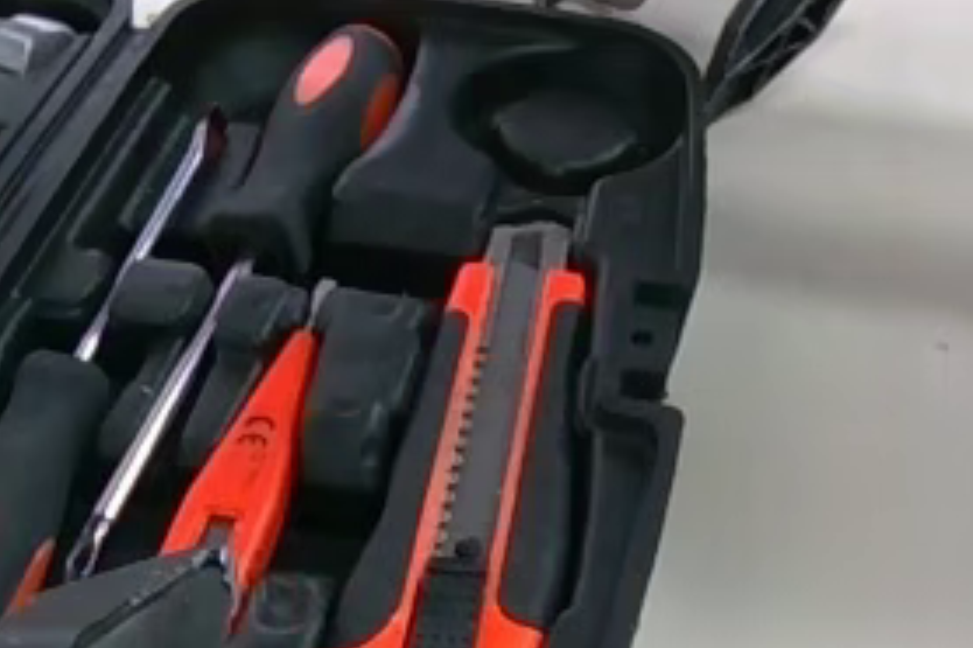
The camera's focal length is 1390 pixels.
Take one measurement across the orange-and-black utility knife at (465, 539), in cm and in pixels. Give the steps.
Actual size ~ 3.5 cm
Edge pixels: (385, 510), (566, 576)
Apparent size = sqrt((566 - 385)**2 + (576 - 510)**2) = 193 px
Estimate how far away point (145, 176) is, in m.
0.317
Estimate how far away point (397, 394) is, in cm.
26.9
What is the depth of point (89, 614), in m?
0.081
